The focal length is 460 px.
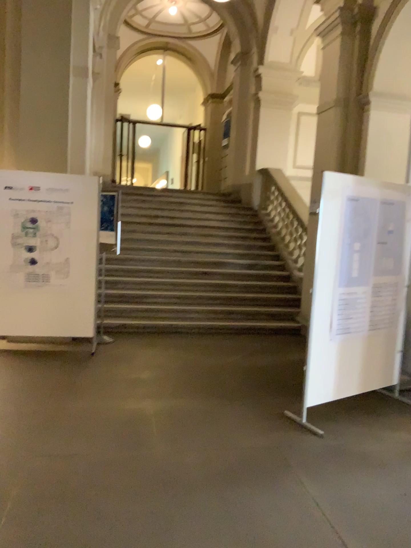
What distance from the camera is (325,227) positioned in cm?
347

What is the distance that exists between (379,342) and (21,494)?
9.81ft

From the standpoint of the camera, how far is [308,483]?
2703mm

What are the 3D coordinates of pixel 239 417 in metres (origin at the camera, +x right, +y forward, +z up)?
(0.26, 3.58, -1.13)

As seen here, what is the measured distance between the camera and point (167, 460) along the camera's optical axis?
2.88 meters

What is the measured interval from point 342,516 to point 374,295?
1.94 m

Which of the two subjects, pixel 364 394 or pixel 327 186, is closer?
pixel 327 186

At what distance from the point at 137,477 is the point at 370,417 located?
2044 mm

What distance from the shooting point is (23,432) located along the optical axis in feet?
10.3

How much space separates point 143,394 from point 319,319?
1625 millimetres

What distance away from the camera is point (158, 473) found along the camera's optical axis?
2.73 metres

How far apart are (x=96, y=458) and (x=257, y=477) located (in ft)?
3.27

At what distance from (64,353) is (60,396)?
1224 millimetres

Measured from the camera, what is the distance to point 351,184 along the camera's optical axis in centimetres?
356

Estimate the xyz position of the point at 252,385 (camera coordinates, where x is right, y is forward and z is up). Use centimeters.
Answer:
(43, 431, -106)

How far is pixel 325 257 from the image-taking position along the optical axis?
11.4 ft

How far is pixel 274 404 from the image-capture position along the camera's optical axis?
3.87m

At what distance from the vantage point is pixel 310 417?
3641mm

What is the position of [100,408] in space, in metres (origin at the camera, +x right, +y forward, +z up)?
(-0.83, 3.59, -1.07)
